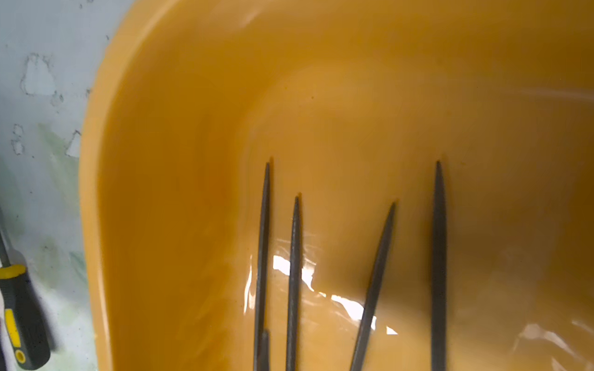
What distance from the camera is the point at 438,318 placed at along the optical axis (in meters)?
0.116

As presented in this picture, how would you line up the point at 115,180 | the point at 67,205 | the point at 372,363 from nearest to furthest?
1. the point at 115,180
2. the point at 372,363
3. the point at 67,205

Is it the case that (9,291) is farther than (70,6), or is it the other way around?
(9,291)

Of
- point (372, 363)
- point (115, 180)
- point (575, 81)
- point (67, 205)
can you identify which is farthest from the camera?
point (67, 205)

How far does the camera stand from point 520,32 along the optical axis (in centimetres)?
9.6

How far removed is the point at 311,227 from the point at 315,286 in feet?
0.076

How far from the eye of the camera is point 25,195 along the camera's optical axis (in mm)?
157

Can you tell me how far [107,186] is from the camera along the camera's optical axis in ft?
0.255

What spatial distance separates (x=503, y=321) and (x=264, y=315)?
0.087m

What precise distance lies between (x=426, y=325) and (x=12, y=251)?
8.95 inches

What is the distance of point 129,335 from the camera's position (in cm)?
9.1

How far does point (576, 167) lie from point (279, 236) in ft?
0.303

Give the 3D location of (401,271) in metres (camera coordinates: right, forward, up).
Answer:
(0.037, 0.117, -0.030)

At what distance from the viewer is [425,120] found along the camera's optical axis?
0.109 metres

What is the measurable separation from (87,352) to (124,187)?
15.2cm

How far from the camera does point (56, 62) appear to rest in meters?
0.139

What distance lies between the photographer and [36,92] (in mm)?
144

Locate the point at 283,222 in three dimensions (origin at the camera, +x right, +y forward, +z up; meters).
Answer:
(-0.006, 0.123, -0.014)

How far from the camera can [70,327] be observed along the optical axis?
0.551 feet

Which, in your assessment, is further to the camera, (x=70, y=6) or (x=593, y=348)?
(x=70, y=6)

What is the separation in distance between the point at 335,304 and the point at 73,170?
0.140 m

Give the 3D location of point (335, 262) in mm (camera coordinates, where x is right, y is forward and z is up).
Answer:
(14, 121, -28)
